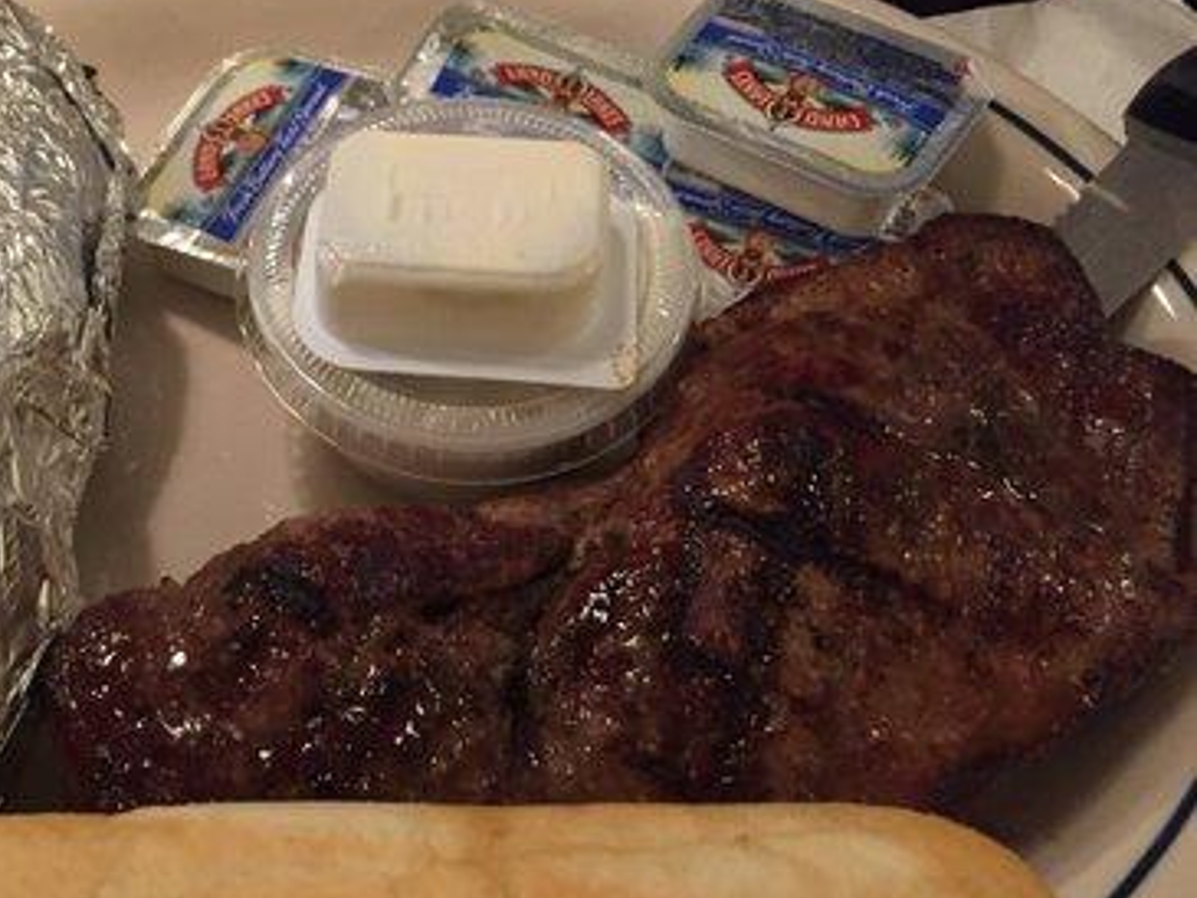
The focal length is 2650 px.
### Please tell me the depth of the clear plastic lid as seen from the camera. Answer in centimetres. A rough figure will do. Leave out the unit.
40

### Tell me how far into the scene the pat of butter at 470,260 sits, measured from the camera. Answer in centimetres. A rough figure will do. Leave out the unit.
39

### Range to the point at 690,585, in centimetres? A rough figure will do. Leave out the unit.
36

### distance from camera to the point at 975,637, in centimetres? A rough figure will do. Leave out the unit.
36

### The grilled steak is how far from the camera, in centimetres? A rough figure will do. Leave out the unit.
36

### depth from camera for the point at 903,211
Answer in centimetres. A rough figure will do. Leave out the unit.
43

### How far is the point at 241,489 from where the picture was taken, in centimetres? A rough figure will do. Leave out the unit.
43

